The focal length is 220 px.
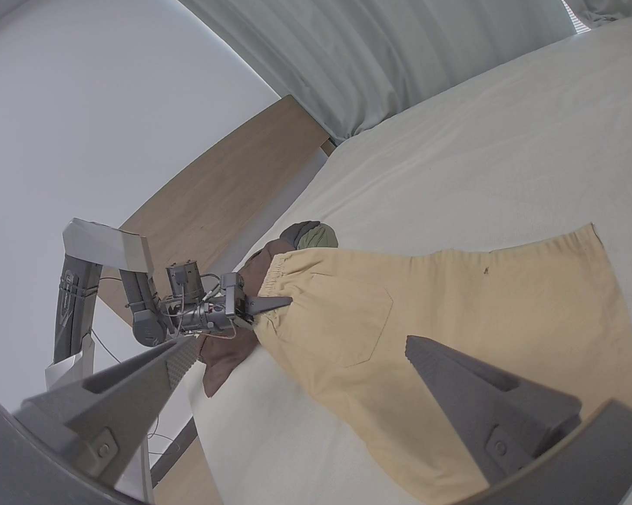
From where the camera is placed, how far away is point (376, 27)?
0.731m

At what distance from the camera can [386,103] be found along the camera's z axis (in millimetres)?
1000

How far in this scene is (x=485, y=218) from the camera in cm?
28.5

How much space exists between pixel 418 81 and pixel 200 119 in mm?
1130

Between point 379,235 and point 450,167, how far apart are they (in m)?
0.218

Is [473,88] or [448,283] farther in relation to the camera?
[473,88]

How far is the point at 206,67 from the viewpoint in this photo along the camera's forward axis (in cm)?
97.2

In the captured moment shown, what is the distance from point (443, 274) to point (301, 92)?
1.400 metres

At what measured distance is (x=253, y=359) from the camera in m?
0.442

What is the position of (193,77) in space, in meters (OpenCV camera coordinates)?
(-0.687, -0.982, 0.933)

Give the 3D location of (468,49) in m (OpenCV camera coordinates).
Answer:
(0.673, -0.829, 0.616)

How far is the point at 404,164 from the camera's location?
57.3 centimetres

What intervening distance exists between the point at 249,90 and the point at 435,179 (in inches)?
50.45

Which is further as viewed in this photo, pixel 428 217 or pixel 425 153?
pixel 425 153

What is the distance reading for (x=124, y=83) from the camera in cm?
71.2

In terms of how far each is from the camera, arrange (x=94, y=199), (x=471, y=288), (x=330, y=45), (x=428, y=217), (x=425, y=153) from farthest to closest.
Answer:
(x=330, y=45) > (x=94, y=199) > (x=425, y=153) > (x=428, y=217) > (x=471, y=288)

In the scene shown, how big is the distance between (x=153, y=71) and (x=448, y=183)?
1.472m

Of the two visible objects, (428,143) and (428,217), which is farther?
(428,143)

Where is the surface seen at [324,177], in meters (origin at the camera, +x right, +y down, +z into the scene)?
(0.042, -0.359, 1.041)

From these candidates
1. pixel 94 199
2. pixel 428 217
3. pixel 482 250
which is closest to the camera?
pixel 482 250

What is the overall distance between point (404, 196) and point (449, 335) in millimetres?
350

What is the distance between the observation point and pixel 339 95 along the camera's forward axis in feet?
3.646

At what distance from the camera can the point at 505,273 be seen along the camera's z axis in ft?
0.673
